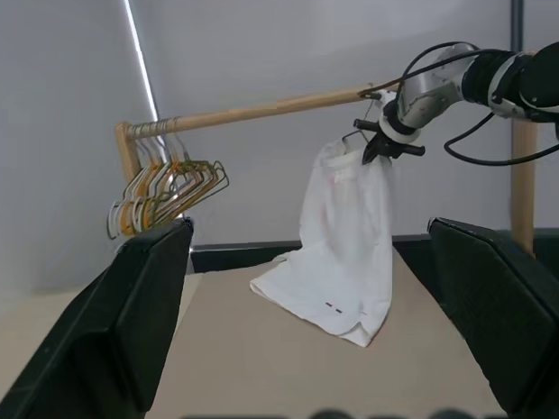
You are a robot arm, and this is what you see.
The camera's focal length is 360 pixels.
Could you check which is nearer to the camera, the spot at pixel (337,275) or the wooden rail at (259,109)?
the spot at pixel (337,275)

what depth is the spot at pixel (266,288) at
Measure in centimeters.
63.1 centimeters

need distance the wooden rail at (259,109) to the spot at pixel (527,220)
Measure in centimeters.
57.6 centimeters

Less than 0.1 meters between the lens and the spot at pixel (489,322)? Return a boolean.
true

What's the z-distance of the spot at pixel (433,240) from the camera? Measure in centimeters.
10.3 centimeters

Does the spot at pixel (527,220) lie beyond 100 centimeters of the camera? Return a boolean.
false

